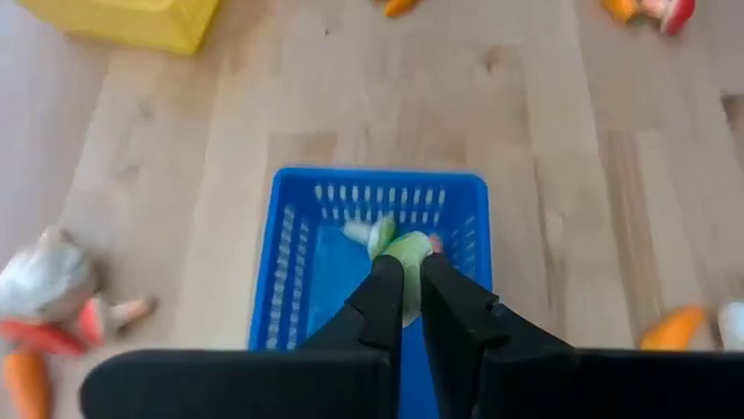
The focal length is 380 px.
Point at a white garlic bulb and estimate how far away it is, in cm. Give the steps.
Location: (48, 275)
Edges: (14, 256), (73, 315)
Apparent size = √((73 - 14)² + (315 - 256)²) = 83 px
Actual size ≈ 4.5 cm
Depth = focal length · actual size / apparent size = 380 · 4.5 / 83 = 20.6 cm
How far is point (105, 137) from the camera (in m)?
0.280
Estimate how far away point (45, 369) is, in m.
0.227
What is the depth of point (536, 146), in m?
0.266
